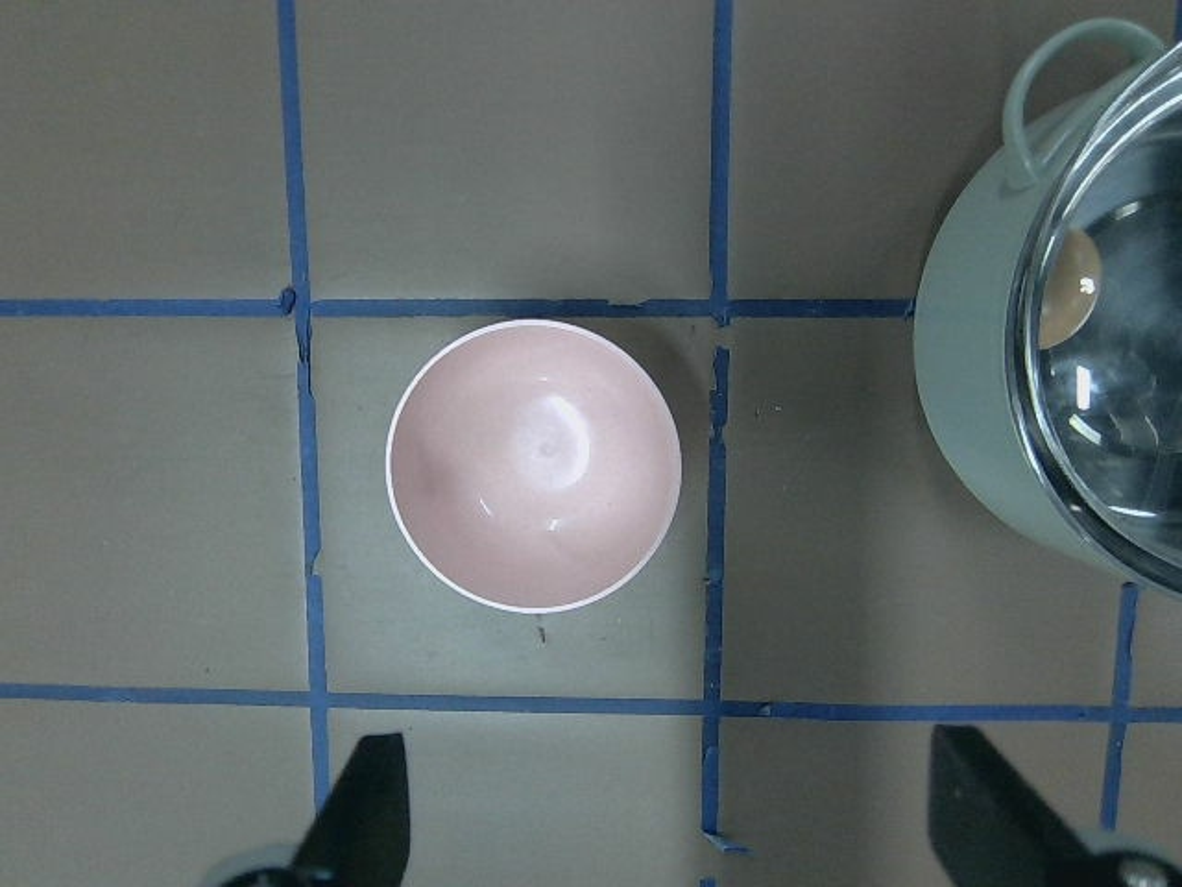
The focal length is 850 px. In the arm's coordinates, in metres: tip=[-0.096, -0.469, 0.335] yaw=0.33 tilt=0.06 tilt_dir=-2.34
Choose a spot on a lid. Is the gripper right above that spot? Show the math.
Lid: at (1097, 305)
Spot straight below the gripper: (647, 482)
Offset right in the picture ≈ 0.231 m
Offset up in the picture ≈ 0.091 m
Picture right, in the arm's axes = (cos(yaw), sin(yaw)) = (cos(0.33), sin(0.33)) = (0.946, 0.324)
Picture up, in the arm's axes = (-sin(yaw), cos(yaw)) = (-0.324, 0.946)
Move = offset right × picture right + offset up × picture up = 0.231 × (0.946, 0.324) + 0.091 × (-0.324, 0.946) = (0.189, 0.161) m
New position = tip + move = (-0.096, -0.469) + (0.189, 0.161) = (0.093, -0.308) m
Distance to move = √(0.189² + 0.161²) = 0.248 m
Lined up (within 0.02 m)? 0.248 ≥ 0.02, so no
